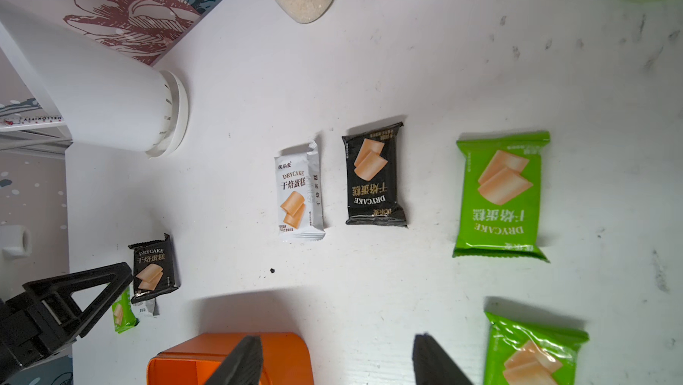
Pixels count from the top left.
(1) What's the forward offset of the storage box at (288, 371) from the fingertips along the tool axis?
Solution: Approximately 75 millimeters.
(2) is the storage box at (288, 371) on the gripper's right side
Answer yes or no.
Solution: No.
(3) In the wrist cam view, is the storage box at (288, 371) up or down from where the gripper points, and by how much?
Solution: 135 millimeters down.
